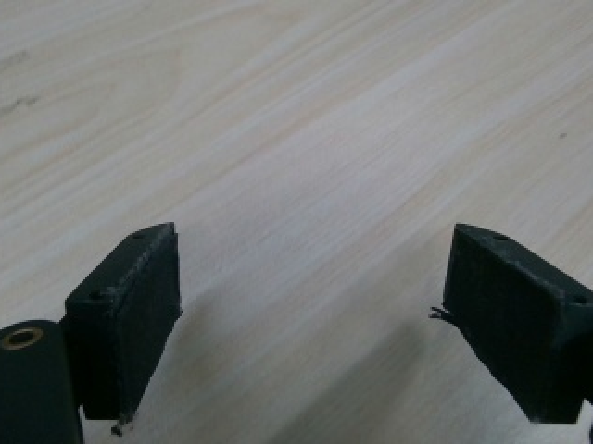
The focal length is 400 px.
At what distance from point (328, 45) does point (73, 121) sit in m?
0.106

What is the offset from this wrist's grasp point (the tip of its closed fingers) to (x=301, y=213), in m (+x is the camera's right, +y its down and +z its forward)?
(-0.003, -0.010, 0.016)

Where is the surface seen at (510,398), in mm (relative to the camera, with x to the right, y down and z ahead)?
(56, 47, 108)

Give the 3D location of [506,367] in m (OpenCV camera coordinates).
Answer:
(0.040, 0.028, 0.078)

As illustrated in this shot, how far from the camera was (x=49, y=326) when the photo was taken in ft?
0.212

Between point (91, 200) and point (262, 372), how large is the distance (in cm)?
7.8

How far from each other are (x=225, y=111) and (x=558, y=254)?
12.2 cm

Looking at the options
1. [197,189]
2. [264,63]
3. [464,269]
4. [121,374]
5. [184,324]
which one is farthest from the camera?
[264,63]

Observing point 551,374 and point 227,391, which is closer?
point 551,374

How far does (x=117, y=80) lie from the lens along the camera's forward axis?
0.505 ft

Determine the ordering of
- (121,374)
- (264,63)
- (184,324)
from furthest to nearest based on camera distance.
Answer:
(264,63) > (184,324) > (121,374)

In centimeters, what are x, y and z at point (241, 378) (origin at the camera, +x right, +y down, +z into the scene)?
(-1.5, 4.2, 10.6)

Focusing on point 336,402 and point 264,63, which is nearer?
point 336,402

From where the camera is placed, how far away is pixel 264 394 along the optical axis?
10.5cm

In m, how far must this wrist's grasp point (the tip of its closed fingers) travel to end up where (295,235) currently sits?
0.014

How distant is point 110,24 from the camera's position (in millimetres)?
169

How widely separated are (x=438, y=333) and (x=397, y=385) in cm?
1.9

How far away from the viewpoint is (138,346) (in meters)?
0.071

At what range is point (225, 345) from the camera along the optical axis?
0.110 metres

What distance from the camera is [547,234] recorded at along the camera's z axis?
5.19 inches

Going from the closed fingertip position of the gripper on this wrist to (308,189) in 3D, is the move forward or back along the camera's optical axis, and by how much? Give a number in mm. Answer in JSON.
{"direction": "forward", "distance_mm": 21}

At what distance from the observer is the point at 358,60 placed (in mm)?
165

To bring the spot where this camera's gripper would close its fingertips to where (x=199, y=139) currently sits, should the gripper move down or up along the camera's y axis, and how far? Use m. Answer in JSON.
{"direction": "up", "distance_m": 0.037}

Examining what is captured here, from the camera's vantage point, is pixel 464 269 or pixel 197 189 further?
pixel 197 189

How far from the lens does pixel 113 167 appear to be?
0.442ft
